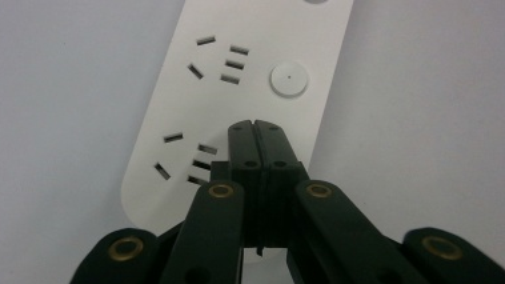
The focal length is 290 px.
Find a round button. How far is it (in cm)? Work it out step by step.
Location: (288, 75)
Endpoints: (271, 79), (307, 79)
Size in the image = 307 - 271 = 36 px
Physical size: about 1.4 cm
Depth = focal length * physical size / size in the image = 290 * 1.4 / 36 = 11.3 cm
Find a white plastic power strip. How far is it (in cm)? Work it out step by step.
Location: (248, 70)
Endpoints: (155, 88), (316, 135)
Size in the image = sqrt((316 - 155)^2 + (135 - 88)^2) = 168 px
Physical size: about 6.7 cm
Depth = focal length * physical size / size in the image = 290 * 6.7 / 168 = 11.6 cm
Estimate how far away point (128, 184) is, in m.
0.112
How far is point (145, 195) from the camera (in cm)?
11.1
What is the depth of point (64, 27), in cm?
15.9
